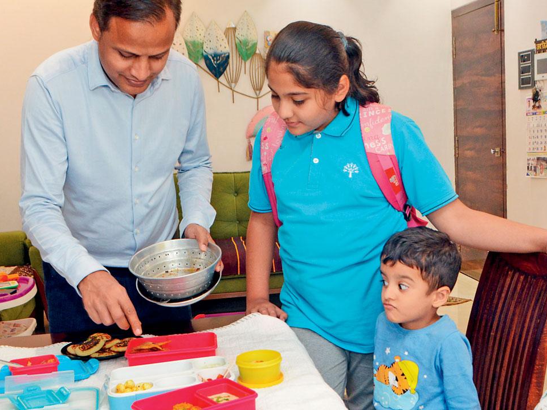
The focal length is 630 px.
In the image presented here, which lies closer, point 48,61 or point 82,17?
point 48,61

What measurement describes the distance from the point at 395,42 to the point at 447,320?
439cm

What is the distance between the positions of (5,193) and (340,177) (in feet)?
13.6

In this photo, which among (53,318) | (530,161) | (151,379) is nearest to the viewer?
(151,379)

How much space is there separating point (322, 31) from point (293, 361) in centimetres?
73

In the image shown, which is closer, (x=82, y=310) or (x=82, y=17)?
(x=82, y=310)

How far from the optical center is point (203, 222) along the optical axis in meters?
1.67

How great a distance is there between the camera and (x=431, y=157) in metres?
1.45

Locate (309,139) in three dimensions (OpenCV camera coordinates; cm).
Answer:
(9, -16, 152)

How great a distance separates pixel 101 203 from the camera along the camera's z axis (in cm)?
165

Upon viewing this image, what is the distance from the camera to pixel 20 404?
110 centimetres

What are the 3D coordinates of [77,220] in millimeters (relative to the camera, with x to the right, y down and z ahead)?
(-529, 41, 1675)

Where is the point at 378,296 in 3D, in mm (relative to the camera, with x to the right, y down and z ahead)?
(255, 225, 1539)

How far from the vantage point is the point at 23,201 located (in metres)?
1.48

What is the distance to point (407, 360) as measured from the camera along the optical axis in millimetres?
1444

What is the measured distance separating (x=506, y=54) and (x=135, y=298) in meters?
4.00

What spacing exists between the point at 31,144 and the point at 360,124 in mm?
801

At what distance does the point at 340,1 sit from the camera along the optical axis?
17.5 feet

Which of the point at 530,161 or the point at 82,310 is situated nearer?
the point at 82,310

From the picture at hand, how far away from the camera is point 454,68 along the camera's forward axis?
219 inches

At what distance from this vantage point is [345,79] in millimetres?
1444

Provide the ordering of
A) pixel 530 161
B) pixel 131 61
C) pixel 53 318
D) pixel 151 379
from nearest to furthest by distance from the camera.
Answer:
pixel 151 379
pixel 131 61
pixel 53 318
pixel 530 161

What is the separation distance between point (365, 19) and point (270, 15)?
32.8 inches
